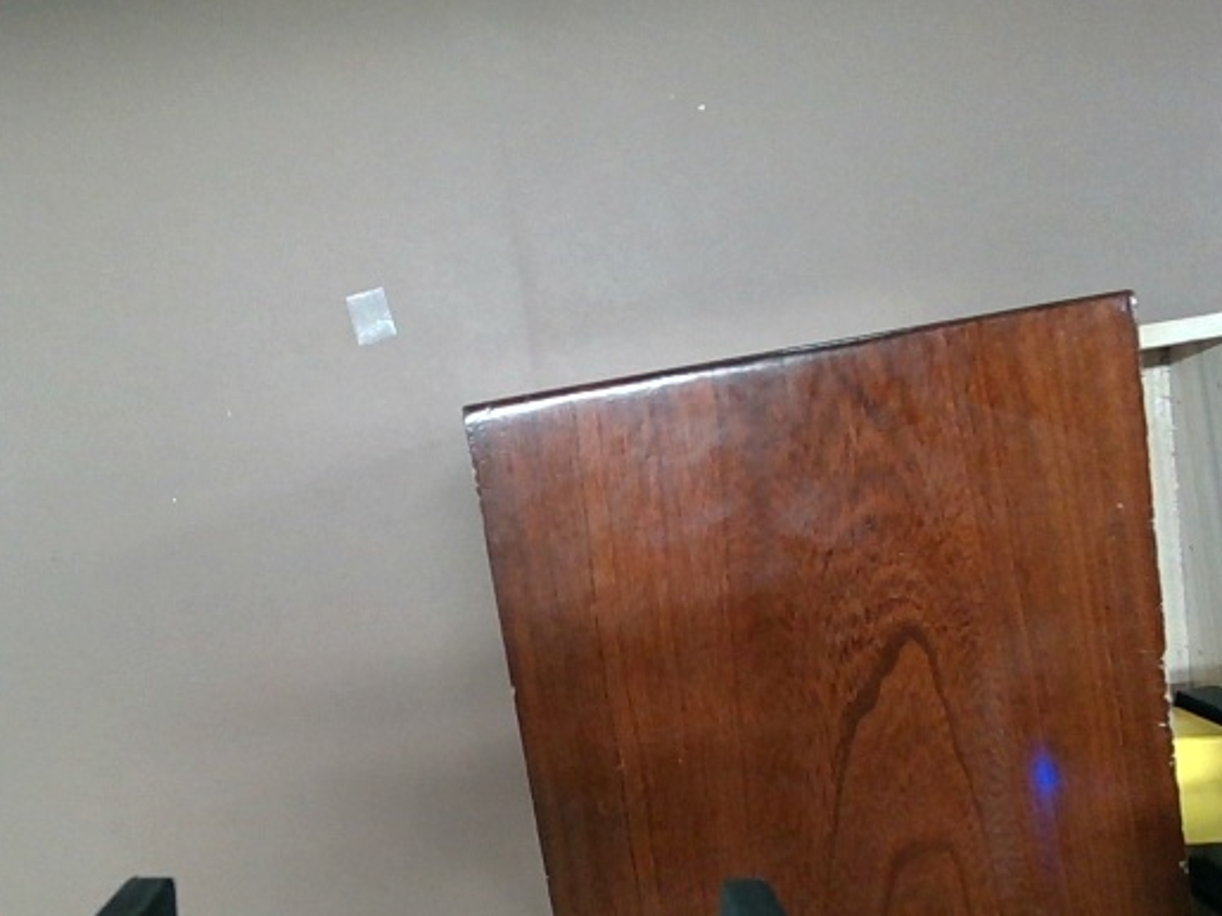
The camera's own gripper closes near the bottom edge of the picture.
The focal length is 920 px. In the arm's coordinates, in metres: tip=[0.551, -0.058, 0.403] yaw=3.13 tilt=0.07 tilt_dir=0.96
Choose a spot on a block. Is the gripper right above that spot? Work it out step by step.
Block: at (1216, 781)
Going straight down, the gripper lands at: (500, 648)
Gap right in the picture ~ 0.308 m
Gap up in the picture ~ -0.072 m
Picture right, in the arm's axes = (cos(yaw), sin(yaw)) = (cos(3.13), sin(3.13)) = (-1.000, 0.012)
Picture up, in the arm's axes = (-sin(yaw), cos(yaw)) = (-0.012, -1.000)
Move = gap right * picture right + gap up * picture up = 0.308 * (-1.000, 0.012) + (-0.072) * (-0.012, -1.000) = (-0.307, 0.076) m
Target = tip + move = (0.551, -0.058) + (-0.307, 0.076) = (0.244, 0.018) m
Length of the move = sqrt((-0.307)**2 + 0.076**2) = 0.316 m
Lined up (within 0.02 m)? 0.316 >= 0.02, so no
